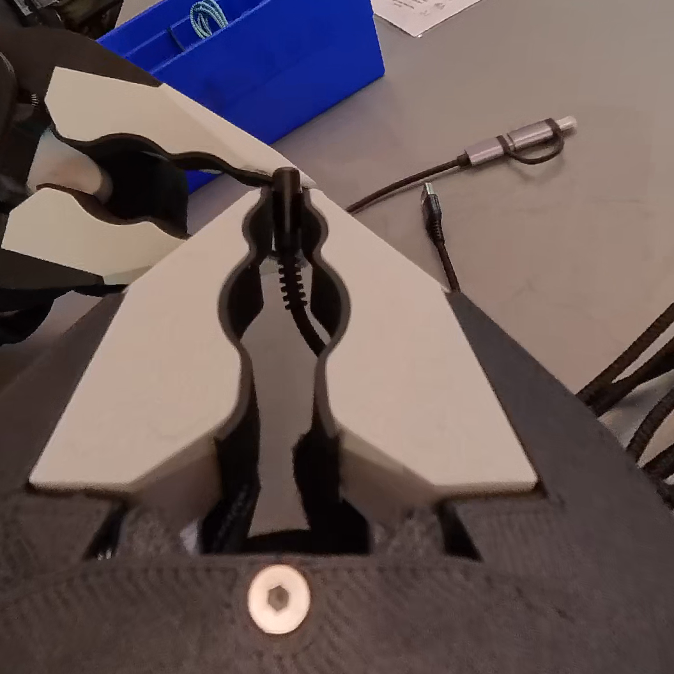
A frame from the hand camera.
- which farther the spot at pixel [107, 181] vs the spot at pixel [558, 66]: spot at pixel [558, 66]
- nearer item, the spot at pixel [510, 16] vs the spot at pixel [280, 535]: spot at pixel [280, 535]
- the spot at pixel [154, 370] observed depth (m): 0.08
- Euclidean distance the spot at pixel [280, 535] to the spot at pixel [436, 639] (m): 0.17
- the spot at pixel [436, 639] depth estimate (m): 0.05
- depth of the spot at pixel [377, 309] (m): 0.09
